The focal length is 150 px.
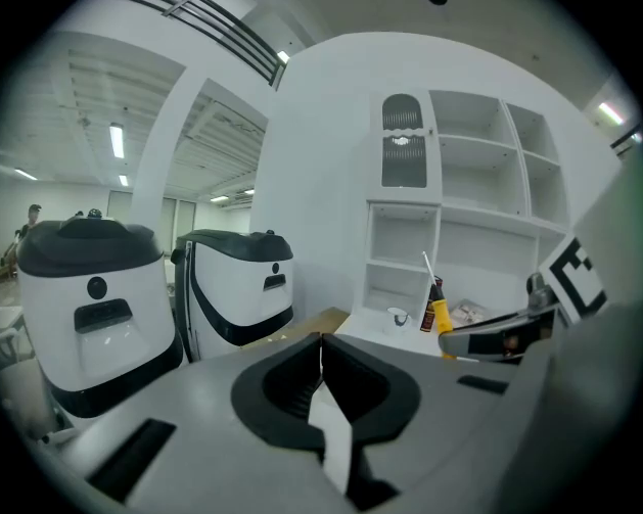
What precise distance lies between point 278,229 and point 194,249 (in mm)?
708

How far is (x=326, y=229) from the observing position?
1018 millimetres

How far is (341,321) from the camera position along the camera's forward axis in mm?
781

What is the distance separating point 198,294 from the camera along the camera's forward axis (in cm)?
57.8

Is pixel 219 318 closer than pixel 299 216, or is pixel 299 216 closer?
pixel 219 318

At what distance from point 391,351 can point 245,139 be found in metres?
2.978

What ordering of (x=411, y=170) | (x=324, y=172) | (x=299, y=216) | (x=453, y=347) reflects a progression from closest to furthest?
(x=453, y=347) < (x=411, y=170) < (x=324, y=172) < (x=299, y=216)

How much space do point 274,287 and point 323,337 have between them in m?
0.711

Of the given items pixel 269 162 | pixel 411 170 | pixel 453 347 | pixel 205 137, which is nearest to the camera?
pixel 453 347

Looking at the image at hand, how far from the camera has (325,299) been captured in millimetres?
1023

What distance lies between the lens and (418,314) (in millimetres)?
573

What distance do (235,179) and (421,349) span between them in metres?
4.681

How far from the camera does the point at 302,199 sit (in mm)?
1112

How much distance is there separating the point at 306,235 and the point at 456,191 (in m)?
0.968

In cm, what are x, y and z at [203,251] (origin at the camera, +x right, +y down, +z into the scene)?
(-50.8, -2.2, 57.4)

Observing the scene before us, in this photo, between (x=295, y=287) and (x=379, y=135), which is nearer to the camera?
(x=379, y=135)

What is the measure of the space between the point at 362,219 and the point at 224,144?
9.151 ft

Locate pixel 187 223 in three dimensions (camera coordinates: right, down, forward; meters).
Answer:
(-5.362, -1.357, 4.972)

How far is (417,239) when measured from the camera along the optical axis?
0.739 metres

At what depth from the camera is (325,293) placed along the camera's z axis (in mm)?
1024

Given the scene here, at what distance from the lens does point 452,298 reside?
2.158 feet

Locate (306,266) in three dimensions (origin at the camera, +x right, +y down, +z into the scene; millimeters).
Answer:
(-110, 66, 1103)

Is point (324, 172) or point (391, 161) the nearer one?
point (391, 161)
